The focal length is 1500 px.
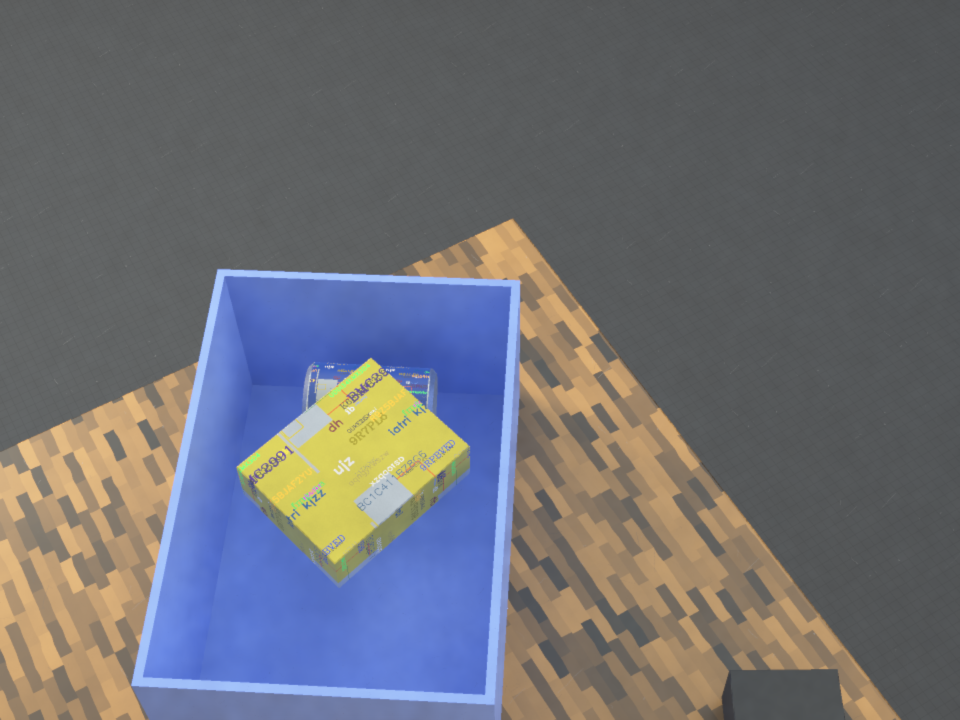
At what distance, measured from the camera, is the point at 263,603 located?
1.289 meters

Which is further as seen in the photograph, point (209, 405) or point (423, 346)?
point (423, 346)

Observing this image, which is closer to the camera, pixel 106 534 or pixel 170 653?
pixel 170 653

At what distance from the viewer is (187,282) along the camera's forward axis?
252.4cm

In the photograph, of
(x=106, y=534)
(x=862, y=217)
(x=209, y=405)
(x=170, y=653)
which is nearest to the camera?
(x=170, y=653)

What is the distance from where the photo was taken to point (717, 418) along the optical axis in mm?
2346

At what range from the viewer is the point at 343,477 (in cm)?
116.5

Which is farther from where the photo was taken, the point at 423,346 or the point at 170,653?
the point at 423,346

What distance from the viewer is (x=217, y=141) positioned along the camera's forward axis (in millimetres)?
2708

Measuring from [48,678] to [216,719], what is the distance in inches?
8.62

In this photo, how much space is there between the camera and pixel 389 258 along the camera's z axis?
2.544 m

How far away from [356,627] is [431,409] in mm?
197

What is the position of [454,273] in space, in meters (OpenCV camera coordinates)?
(-0.025, -0.086, 1.496)

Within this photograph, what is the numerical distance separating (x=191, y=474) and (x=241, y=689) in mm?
201

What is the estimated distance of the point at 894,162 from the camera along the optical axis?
2.646 meters

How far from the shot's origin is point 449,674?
49.15 inches

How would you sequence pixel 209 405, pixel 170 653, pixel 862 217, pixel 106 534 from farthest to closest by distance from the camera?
1. pixel 862 217
2. pixel 106 534
3. pixel 209 405
4. pixel 170 653

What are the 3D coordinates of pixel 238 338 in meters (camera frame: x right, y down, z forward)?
(-0.218, -0.019, 1.349)

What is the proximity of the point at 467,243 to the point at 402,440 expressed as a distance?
384mm

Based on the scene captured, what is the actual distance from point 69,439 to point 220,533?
0.634 feet

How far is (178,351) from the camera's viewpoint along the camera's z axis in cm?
244.2

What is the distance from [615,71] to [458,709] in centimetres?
191.2

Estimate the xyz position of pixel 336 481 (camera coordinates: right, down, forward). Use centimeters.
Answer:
(-11.2, 9.4, 116.4)
